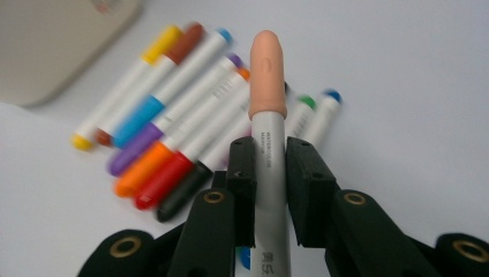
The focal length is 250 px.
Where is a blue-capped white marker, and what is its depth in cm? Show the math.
Position in the image: (218, 42)
Edge pixels: (114, 144), (228, 31)
Span in pixels = √((228 − 114)² + (144 − 31)²) = 161 px
Real span ≈ 13.6 cm
Depth = focal length × real span ÷ span in pixels = 250 × 13.6 ÷ 161 = 21.1 cm
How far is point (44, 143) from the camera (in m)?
0.212
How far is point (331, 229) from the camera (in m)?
0.070
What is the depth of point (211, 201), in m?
0.068
